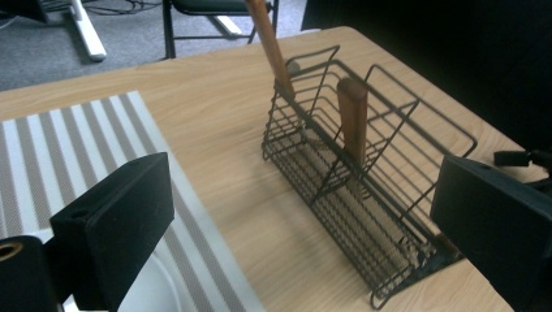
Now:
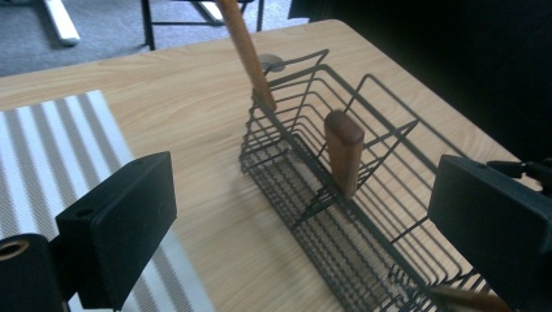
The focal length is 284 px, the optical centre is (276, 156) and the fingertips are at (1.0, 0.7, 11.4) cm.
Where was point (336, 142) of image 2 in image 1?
[345, 100]
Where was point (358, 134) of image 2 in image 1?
[363, 93]
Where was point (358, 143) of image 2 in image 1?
[363, 100]
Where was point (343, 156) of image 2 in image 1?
[351, 114]
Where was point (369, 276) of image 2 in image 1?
[388, 244]
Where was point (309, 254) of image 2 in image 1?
[327, 227]
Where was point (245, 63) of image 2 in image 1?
[269, 55]
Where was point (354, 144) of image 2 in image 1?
[360, 101]
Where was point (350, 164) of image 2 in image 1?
[359, 123]
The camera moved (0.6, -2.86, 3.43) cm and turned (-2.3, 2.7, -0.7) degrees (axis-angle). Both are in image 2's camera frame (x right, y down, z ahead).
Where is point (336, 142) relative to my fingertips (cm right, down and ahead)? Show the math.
Match in image 1: (345, 100)
Lens distortion: small
With the camera's turn undone = (345, 100) rotated by (2.3, -2.7, 0.7) degrees = (332, 89)
Disparity in y = 89 - 142 = -53 px
Pixels from centre = 89 - 156 = -67 px
Depth = (focal length * move down - pixels from centre * move ahead) / disparity = (284 * (-2.86) - (-67) * 3.43) / (-53) = (-812.24 - (-229.81)) / (-53) = -582.43 / (-53) = 11.0 cm
Right of the camera = (x - centre x) * depth / focal length = (336 - 276) * 11.0 / 284 = 2.3 cm
Down from the camera = (y - centre y) * depth / focal length = (142 - 156) * 11.0 / 284 = -0.5 cm
From the fingertips = (right, down, depth) - fingertips = (2.3, -0.5, 11.0) - (1.0, 0.7, 11.4) = (1.3, -1.2, -0.4) cm
Between the fingers? maybe
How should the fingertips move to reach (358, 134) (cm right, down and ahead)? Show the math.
Match in image 1: (363, 93)
Lens distortion: small
With the camera's turn undone = (363, 93) rotated by (2.3, -2.7, 0.7) degrees = (350, 83)
Disparity in y = 83 - 134 = -51 px
Pixels from centre = 83 - 156 = -73 px
Depth = (focal length * move down - pixels from centre * move ahead) / disparity = (284 * (-2.86) - (-73) * 3.43) / (-51) = (-812.24 - (-250.39)) / (-51) = -561.85 / (-51) = 11.0 cm
Right of the camera = (x - centre x) * depth / focal length = (358 - 276) * 11.0 / 284 = 3.2 cm
Down from the camera = (y - centre y) * depth / focal length = (134 - 156) * 11.0 / 284 = -0.9 cm
From the fingertips = (right, down, depth) - fingertips = (3.2, -0.9, 11.0) - (1.0, 0.7, 11.4) = (2.2, -1.6, -0.4) cm
Between the fingers? maybe
